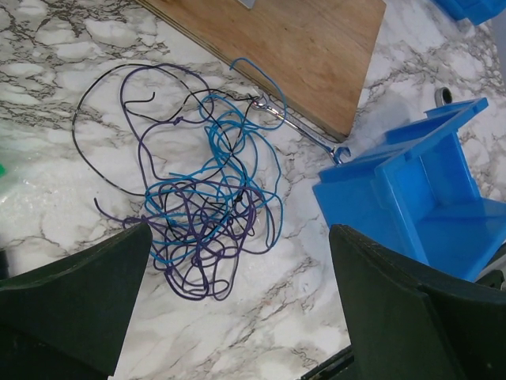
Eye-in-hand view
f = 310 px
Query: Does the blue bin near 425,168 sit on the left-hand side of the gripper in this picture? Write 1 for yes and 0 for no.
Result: 0
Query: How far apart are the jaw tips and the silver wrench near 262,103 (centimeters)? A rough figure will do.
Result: Approx. 22 centimetres
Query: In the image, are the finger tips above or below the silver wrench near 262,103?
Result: Below
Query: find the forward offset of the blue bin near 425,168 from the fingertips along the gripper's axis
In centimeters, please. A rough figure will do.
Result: Approx. 24 centimetres
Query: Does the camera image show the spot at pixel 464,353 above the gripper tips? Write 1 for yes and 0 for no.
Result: 0
